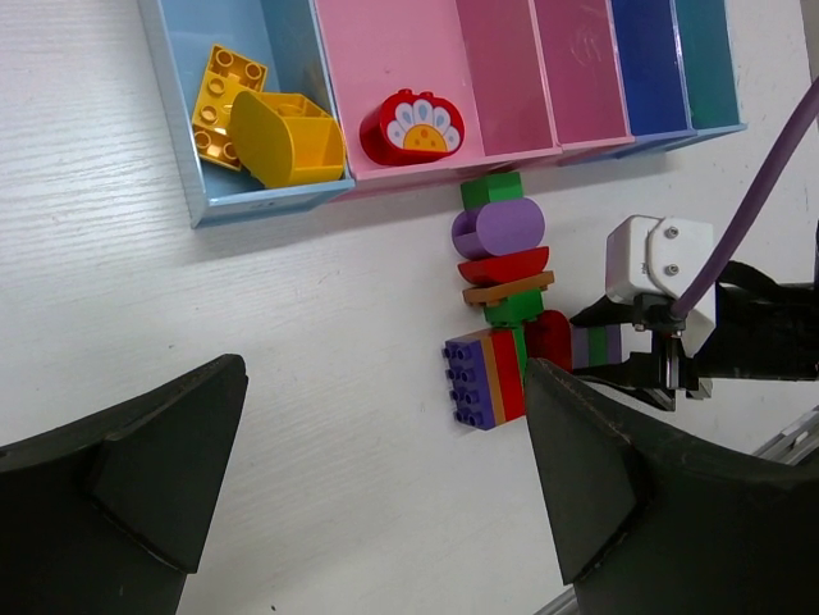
Relative to the purple studded brick at pixel [507, 227], how far left/right, up/down and forward/back is the smaller green brick at pixel [502, 186], using the camera's directions? Give it in millimetres.
4 left, 29 up, 1 back
Based on the photo, is the purple studded brick at pixel [507, 227] too wide to grip with fingers that open to 50 millimeters?
no
